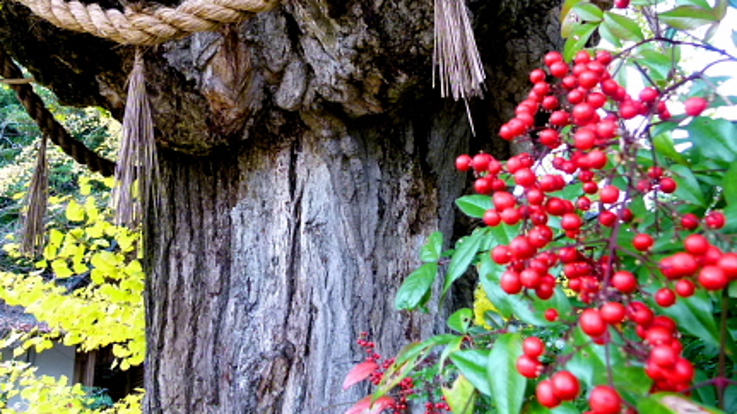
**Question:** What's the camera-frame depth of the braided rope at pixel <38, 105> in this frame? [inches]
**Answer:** 86.8 inches

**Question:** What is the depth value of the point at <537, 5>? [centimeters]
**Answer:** 198.3 centimeters

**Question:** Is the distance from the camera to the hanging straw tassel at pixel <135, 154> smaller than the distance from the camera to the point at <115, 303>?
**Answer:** Yes

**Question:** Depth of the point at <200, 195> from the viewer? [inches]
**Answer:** 81.4 inches

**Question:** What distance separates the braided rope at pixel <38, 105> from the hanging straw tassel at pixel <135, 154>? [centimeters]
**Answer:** 73.4 centimeters

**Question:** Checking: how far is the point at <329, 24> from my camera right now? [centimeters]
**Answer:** 173.1 centimeters

